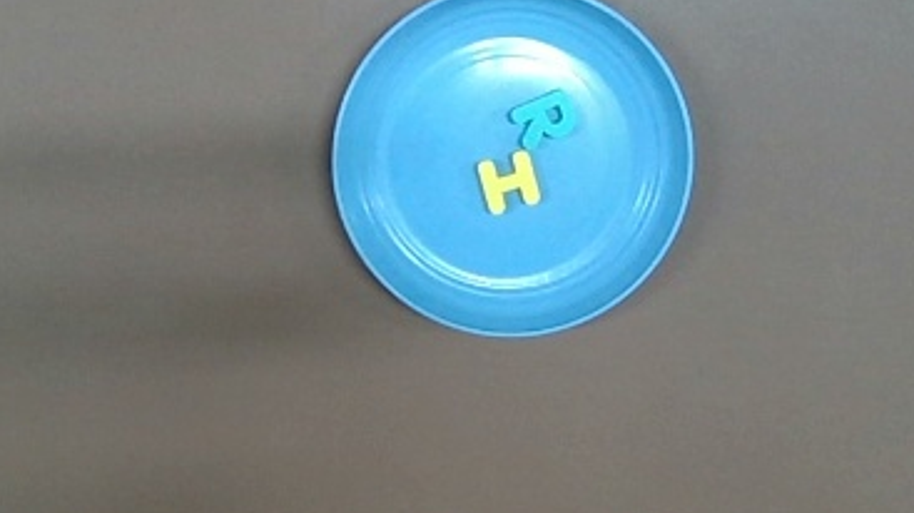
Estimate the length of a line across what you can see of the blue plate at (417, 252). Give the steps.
Actual span ≈ 19.9 cm
Edge pixels: (332, 159), (696, 159)
Apparent span = 696 - 332 = 364 px
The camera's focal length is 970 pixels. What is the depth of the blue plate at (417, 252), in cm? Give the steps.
Distance = focal length · actual span / apparent span = 970 · 19.9 / 364 = 53.0 cm
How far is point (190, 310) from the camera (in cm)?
57.4
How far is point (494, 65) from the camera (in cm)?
53.6
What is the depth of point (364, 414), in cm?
58.2
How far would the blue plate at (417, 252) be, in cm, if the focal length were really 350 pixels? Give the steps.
Distance = focal length · actual span / apparent span = 350 · 19.9 / 364 = 19.1 cm
